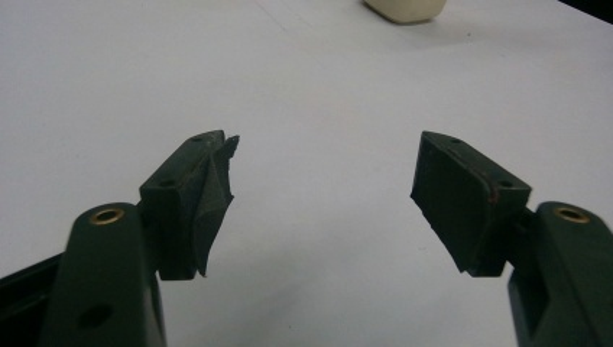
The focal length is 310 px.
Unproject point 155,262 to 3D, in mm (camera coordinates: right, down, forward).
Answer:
(-35, 21, 73)

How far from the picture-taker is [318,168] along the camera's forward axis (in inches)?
7.16

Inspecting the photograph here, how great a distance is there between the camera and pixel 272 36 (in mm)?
280

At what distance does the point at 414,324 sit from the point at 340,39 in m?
0.25

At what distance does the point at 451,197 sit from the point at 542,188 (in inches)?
6.25

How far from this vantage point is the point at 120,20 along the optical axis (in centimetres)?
25.8

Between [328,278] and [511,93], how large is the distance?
25.5cm

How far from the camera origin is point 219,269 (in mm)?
133

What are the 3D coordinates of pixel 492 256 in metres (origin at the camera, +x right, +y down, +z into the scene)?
(0.048, 0.022, 0.080)

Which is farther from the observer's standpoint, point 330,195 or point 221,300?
point 330,195

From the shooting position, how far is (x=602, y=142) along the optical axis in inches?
9.84

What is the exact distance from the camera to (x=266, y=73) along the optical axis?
0.24 metres

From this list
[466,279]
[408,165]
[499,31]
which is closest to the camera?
[466,279]

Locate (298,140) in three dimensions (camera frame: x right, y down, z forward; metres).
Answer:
(-0.004, -0.020, 0.194)

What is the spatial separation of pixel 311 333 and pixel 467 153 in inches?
3.46

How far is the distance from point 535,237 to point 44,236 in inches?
6.79

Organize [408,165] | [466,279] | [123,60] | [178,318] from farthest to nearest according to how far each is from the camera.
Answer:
[123,60], [408,165], [466,279], [178,318]

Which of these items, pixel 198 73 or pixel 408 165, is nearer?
pixel 408 165

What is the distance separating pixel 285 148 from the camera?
18.8 centimetres

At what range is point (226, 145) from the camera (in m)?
0.10

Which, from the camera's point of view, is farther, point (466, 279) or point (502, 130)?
point (502, 130)

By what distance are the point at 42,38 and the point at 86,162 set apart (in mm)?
137

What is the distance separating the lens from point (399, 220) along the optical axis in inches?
6.54
